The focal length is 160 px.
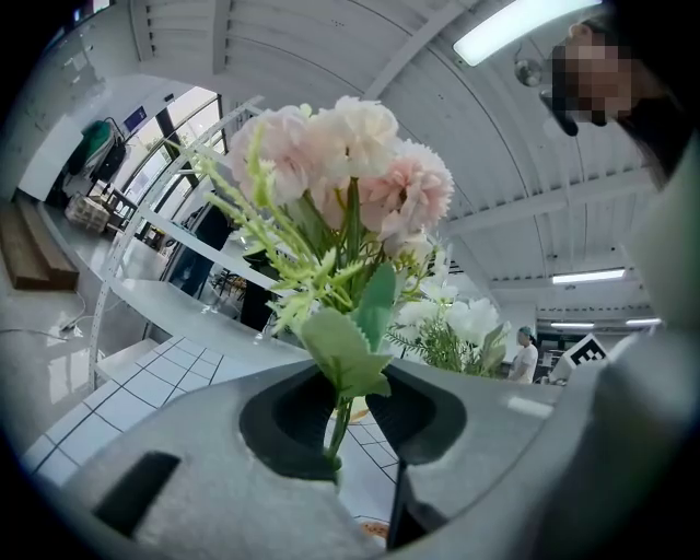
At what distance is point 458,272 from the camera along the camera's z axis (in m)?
3.387

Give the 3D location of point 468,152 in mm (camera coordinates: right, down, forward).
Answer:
(1254, -1322, 1279)

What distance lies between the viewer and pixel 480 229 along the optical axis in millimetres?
2080

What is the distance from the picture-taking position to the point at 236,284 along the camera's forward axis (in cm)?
420.4

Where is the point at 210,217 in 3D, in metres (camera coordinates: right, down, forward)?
(-1.114, -0.477, 1.042)

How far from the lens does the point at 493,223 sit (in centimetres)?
168.2

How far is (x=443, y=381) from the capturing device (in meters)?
0.065

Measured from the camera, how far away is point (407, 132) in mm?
1386

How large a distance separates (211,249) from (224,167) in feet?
1.472

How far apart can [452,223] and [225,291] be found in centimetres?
526.7

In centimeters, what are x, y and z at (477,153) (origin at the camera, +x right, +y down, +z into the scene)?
(133.3, -129.6, 123.3)

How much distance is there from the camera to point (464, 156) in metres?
1.350

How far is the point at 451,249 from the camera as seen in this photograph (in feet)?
4.865

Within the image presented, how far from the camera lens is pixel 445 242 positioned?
2.313 meters
